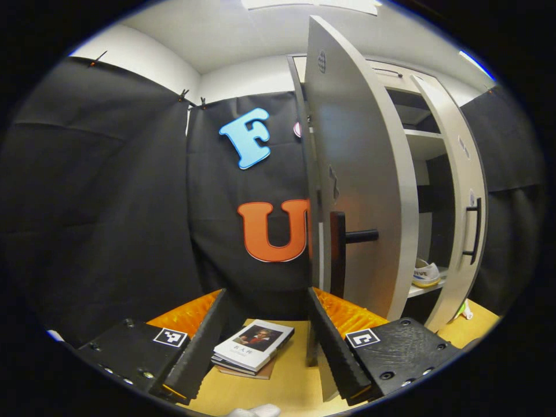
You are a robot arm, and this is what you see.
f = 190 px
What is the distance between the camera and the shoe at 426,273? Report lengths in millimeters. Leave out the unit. 322
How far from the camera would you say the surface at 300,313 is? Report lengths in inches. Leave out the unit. 33.5
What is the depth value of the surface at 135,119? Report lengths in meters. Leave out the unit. 0.499
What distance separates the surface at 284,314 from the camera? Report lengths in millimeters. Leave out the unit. 864
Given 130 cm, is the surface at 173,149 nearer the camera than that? yes
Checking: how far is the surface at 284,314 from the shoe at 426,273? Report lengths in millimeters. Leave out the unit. 798
